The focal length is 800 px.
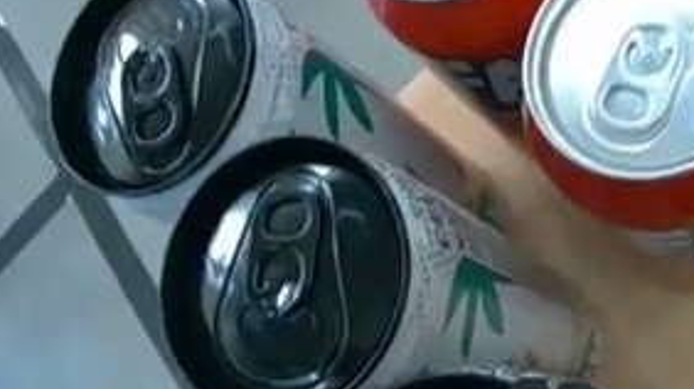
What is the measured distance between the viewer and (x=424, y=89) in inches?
12.69

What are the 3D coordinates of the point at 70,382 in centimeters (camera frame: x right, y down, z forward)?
(-56.4, 39.4, 172.7)

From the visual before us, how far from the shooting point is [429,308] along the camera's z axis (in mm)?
136

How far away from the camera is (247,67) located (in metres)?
0.16

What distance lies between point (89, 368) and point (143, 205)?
1647 millimetres

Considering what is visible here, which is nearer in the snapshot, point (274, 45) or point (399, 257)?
point (399, 257)

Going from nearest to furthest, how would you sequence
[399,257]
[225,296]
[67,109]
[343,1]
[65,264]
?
1. [399,257]
2. [225,296]
3. [67,109]
4. [343,1]
5. [65,264]

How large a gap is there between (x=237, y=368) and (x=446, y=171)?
0.12 meters

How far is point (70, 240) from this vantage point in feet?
5.97

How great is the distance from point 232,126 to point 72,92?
1.79 inches

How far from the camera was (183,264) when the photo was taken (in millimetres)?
163

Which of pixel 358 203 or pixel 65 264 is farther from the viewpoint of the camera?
pixel 65 264

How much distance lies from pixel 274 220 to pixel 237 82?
0.100ft

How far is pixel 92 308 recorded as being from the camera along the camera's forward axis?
1.75 metres

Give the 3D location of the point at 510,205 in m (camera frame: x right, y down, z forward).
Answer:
(0.060, 0.004, 0.286)

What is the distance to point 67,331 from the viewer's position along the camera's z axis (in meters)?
1.76

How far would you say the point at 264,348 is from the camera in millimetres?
149

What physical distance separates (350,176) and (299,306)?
0.084 ft

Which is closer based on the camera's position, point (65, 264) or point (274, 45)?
point (274, 45)

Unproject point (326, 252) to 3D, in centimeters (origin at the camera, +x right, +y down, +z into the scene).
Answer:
(-0.3, 1.1, 14.6)

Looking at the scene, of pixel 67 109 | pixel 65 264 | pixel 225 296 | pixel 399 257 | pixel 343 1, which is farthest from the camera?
pixel 65 264

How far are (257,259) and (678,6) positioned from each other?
0.10 metres

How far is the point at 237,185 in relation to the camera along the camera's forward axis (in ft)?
0.53
